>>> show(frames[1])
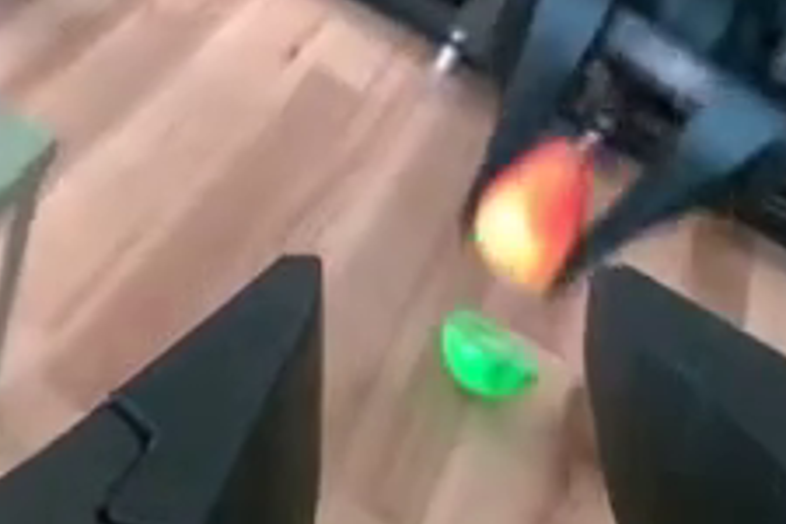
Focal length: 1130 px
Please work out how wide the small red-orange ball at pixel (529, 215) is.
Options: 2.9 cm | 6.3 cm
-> 2.9 cm
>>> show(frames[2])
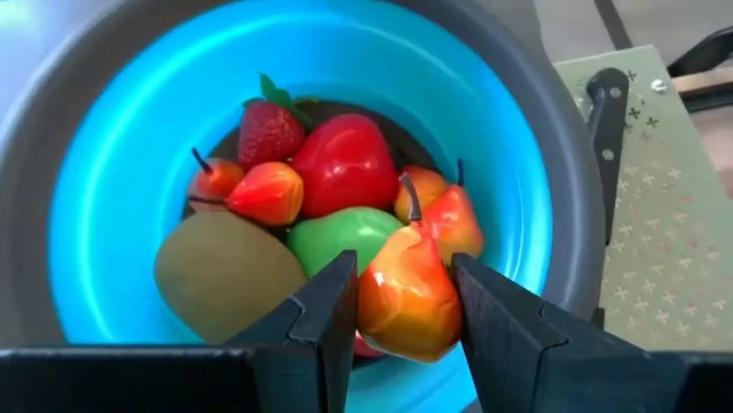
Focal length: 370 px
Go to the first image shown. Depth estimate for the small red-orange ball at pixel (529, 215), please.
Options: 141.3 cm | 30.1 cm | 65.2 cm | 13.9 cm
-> 30.1 cm
